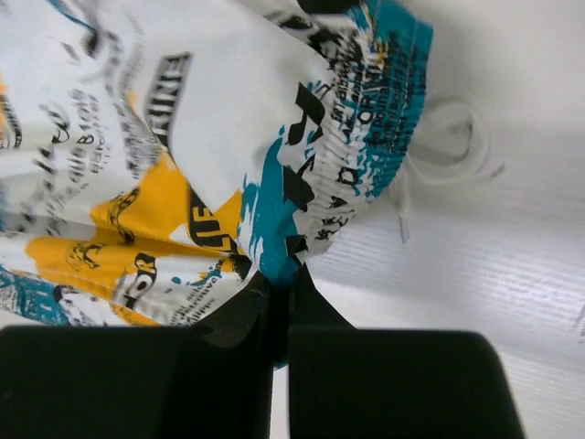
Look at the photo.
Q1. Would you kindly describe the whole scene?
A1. A colourful printed cloth item, mostly white with teal, yellow-orange and black designs, is bunched up between the two dark jaws of a gripper at the bottom of the view. A white cord lies loosely beside its gathered edge. The background is a plain, pale surface, and parts of the image are blurry.

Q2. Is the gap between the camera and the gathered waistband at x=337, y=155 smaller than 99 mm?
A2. no

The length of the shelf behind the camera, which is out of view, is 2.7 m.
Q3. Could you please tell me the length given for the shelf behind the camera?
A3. The shelf's given length is 2.7 m.

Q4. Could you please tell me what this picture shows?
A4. A dark gripper is pinching a piece of white fabric printed with teal, yellow-orange and black patterns and lettering, above a pale surface.

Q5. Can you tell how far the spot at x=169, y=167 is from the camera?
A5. approx. 198 mm

